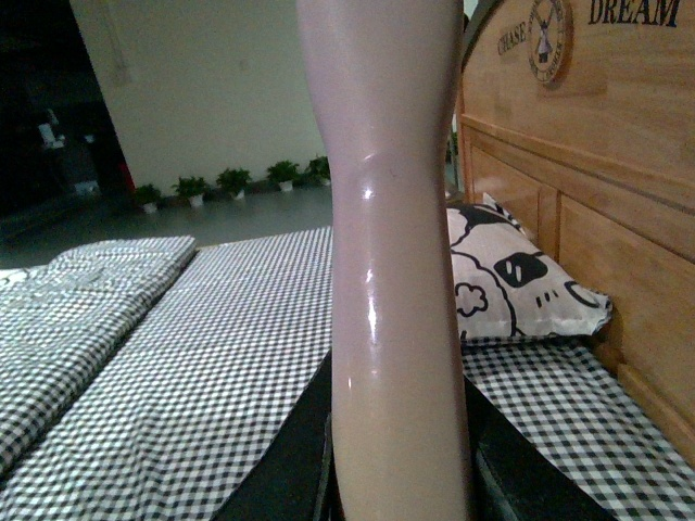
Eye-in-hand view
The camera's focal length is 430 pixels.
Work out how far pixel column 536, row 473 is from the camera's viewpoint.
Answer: 6.9 centimetres
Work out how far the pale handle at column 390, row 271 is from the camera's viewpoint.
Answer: 7.8 centimetres
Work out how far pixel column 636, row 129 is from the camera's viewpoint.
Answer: 55.5 centimetres
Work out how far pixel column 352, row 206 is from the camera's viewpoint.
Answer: 8.5 centimetres
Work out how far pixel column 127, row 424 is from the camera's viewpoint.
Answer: 76.6 centimetres
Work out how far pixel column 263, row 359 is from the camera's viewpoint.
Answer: 89.9 centimetres
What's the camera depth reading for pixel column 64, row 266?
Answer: 149.4 centimetres
